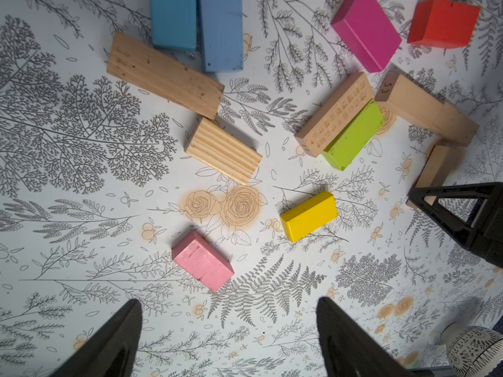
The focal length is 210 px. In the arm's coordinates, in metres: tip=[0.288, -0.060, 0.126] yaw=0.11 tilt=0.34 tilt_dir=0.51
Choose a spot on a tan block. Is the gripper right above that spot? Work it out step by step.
Tan block: at (138, 64)
Going straight down, the gripper lands at: (188, 206)
Error right in the image ≈ -0.029 m
Error up in the image ≈ 0.105 m
Image right, in the arm's axes = (cos(yaw), sin(yaw)) = (cos(0.11), sin(0.11)) = (0.994, 0.110)
Image up, in the arm's axes = (-sin(yaw), cos(yaw)) = (-0.110, 0.994)
Move = error right × image right + error up × image up = -0.029 × (0.994, 0.110) + 0.105 × (-0.110, 0.994) = (-0.040, 0.101) m
New position = tip + move = (0.288, -0.060) + (-0.040, 0.101) = (0.248, 0.041) m
Distance to move = √((-0.040)² + 0.101²) = 0.109 m
Lined up (within 0.02 m)? 0.109 ≥ 0.02, so no
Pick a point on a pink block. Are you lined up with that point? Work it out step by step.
Pink block: at (362, 25)
Going straight down, the gripper lands at: (188, 206)
Error right in the image ≈ 0.142 m
Error up in the image ≈ 0.136 m
Image right, in the arm's axes = (cos(yaw), sin(yaw)) = (cos(0.11), sin(0.11)) = (0.994, 0.110)
Image up, in the arm's axes = (-sin(yaw), cos(yaw)) = (-0.110, 0.994)
Move = error right × image right + error up × image up = 0.142 × (0.994, 0.110) + 0.136 × (-0.110, 0.994) = (0.126, 0.151) m
New position = tip + move = (0.288, -0.060) + (0.126, 0.151) = (0.414, 0.091) m
Distance to move = √(0.126² + 0.151²) = 0.197 m
Lined up (within 0.02 m)? 0.197 ≥ 0.02, so no
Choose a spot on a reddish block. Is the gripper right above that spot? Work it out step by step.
Reddish block: at (444, 21)
Going straight down, the gripper lands at: (188, 206)
Error right in the image ≈ 0.229 m
Error up in the image ≈ 0.146 m
Image right, in the arm's axes = (cos(yaw), sin(yaw)) = (cos(0.11), sin(0.11)) = (0.994, 0.110)
Image up, in the arm's axes = (-sin(yaw), cos(yaw)) = (-0.110, 0.994)
Move = error right × image right + error up × image up = 0.229 × (0.994, 0.110) + 0.146 × (-0.110, 0.994) = (0.212, 0.170) m
New position = tip + move = (0.288, -0.060) + (0.212, 0.170) = (0.500, 0.110) m
Distance to move = √(0.212² + 0.170²) = 0.272 m
Lined up (within 0.02 m)? 0.272 ≥ 0.02, so no
